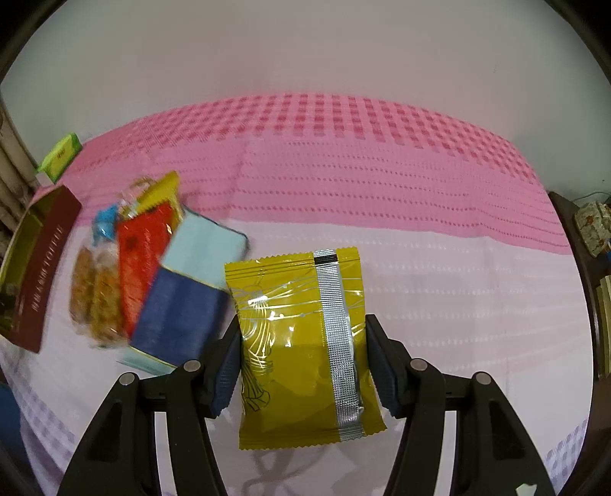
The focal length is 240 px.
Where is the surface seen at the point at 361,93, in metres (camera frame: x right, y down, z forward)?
(0.095, -0.270, 0.307)

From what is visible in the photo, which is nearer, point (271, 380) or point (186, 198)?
point (271, 380)

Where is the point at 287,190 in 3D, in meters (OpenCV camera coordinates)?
(-0.015, -0.061, 0.208)

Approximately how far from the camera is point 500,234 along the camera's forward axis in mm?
177

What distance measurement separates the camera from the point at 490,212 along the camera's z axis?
0.191 metres

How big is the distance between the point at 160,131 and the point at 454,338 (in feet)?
1.542

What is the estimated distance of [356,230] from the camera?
0.184 metres

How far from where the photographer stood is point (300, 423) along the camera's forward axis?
0.083 meters

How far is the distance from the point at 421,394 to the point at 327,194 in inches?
6.99

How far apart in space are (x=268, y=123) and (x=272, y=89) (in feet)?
0.376

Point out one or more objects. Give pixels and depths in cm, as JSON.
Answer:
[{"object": "yellow packet", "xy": [305, 343], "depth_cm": 9.8}]

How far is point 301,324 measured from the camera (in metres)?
0.102

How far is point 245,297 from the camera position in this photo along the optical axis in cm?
10.8

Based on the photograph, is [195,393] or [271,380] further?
[271,380]

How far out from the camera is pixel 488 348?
12.9cm

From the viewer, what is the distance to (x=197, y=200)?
0.208 meters

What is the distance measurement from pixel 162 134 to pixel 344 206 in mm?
318

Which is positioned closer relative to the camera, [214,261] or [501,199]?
[214,261]
